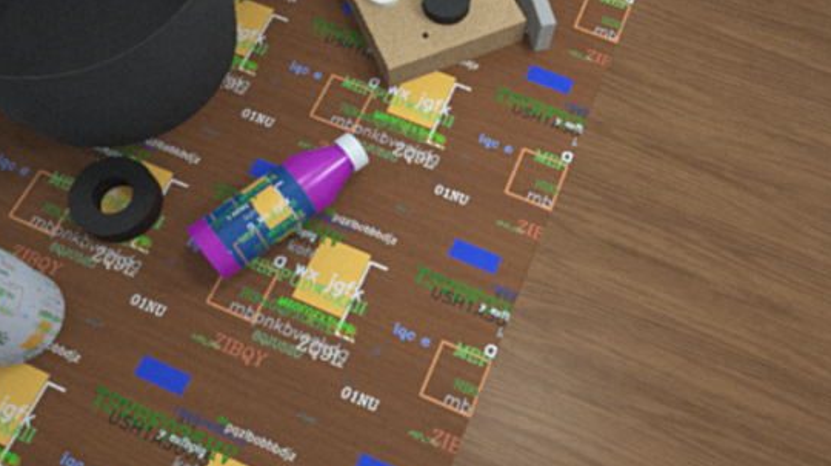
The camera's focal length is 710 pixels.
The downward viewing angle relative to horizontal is 70°.
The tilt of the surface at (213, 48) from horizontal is 84°.
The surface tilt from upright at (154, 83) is 4°.
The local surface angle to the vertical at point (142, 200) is 90°.
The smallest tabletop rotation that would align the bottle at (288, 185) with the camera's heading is 50°.
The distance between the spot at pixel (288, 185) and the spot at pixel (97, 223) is 15.7 cm.
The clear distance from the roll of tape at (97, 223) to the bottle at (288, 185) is 4.0 cm.
